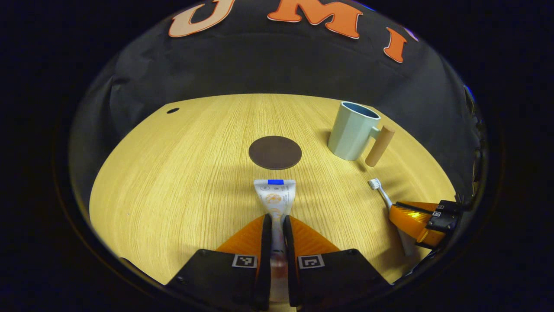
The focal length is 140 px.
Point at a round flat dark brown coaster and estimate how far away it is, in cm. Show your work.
Pixel: (275, 152)
Opposite edges: (248, 152), (301, 152)
Size in the image = 301 - 248 = 53 px
Actual size ~ 9.3 cm
Depth = focal length * actual size / size in the image = 140 * 9.3 / 53 = 24.6 cm
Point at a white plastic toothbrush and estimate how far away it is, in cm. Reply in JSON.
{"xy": [381, 193], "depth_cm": 17.8}
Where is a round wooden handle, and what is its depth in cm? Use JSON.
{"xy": [380, 147], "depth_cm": 16.9}
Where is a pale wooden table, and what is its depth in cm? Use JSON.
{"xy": [173, 173], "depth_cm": 18.4}
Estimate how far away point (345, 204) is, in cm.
16.7
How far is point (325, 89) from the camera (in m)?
0.514
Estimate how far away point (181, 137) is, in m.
0.260
